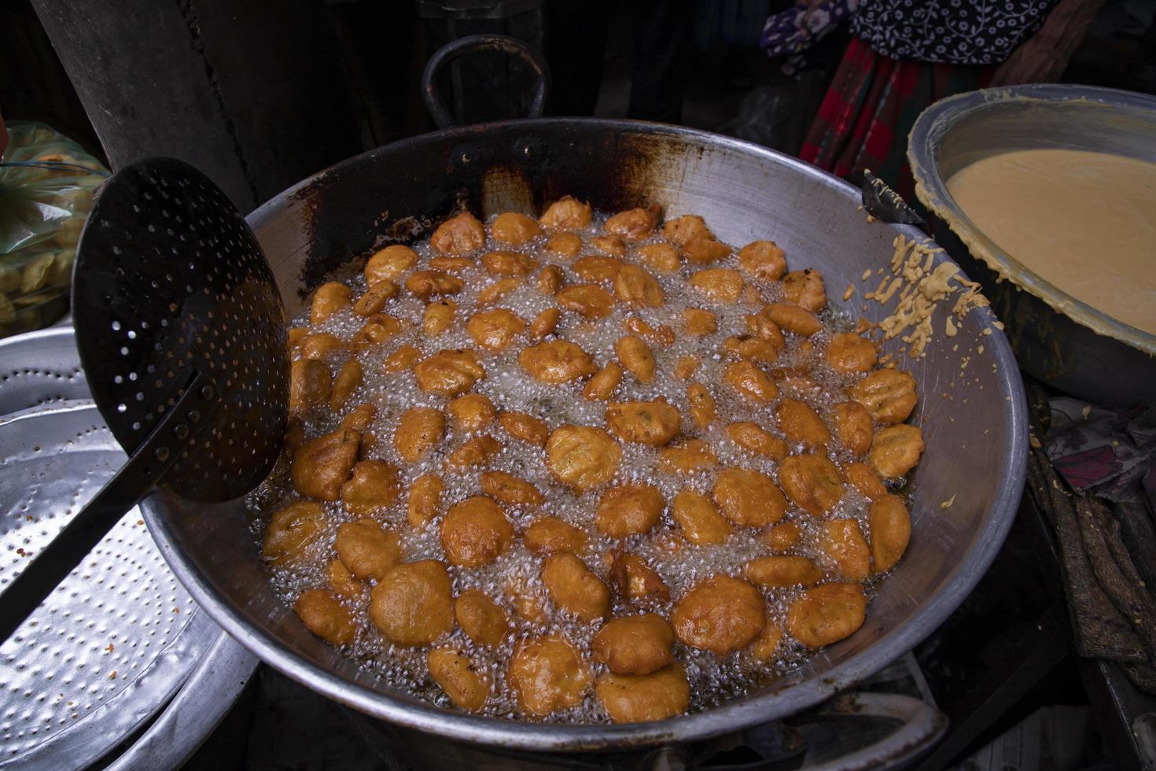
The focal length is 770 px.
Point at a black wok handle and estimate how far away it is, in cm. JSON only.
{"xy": [481, 46], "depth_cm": 68.9}
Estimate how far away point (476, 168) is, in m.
0.762
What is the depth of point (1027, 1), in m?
0.850
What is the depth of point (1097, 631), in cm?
49.8
